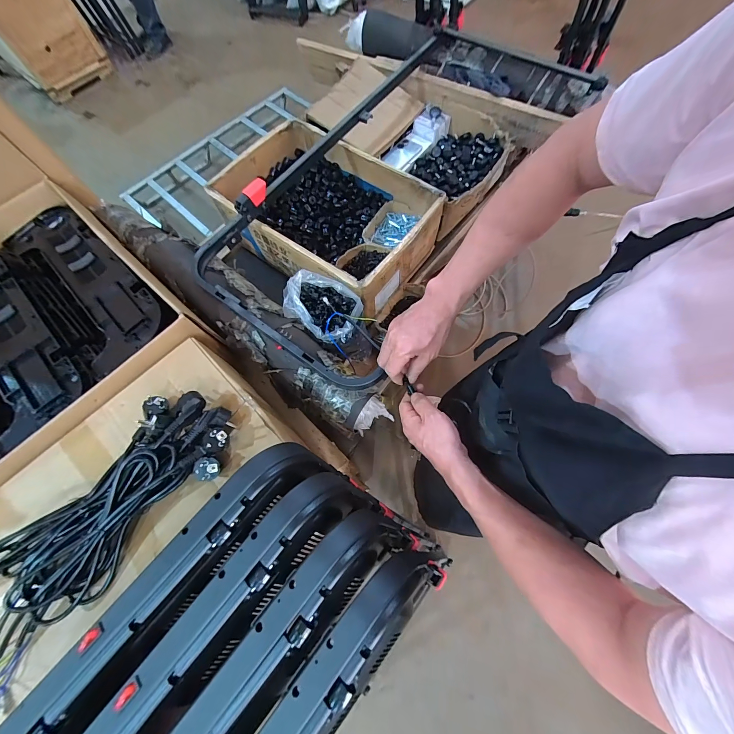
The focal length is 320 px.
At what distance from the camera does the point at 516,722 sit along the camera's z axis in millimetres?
1083

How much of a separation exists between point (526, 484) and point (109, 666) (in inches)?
20.55

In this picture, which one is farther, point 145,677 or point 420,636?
point 420,636

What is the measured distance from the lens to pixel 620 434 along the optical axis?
0.765ft

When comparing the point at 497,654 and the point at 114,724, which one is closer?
the point at 114,724

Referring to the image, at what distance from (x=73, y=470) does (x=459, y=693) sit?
4.563ft

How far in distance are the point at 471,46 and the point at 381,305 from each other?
81.8 centimetres

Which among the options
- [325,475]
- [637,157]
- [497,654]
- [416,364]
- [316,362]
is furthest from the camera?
[497,654]

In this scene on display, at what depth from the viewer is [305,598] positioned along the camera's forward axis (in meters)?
0.342

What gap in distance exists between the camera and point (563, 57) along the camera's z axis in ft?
2.845

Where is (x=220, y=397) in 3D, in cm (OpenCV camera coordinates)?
(-24.7, 5.2, 54.0)

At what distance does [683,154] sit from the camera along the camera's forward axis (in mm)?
245

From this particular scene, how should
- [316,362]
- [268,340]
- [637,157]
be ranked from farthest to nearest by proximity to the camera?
[268,340], [316,362], [637,157]

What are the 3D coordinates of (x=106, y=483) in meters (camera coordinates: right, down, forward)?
(-0.389, 0.173, 0.478)

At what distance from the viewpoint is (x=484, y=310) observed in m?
1.496

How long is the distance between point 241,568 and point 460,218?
943mm

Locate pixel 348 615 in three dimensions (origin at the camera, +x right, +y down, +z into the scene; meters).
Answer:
(-0.019, 0.268, 0.344)

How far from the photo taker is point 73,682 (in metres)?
0.326

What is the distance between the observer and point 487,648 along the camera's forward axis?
114.1 cm

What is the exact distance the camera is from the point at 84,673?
329 millimetres

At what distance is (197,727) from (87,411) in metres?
0.466

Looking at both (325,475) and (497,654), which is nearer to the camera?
(325,475)

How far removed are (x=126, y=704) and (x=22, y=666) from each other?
24.8cm
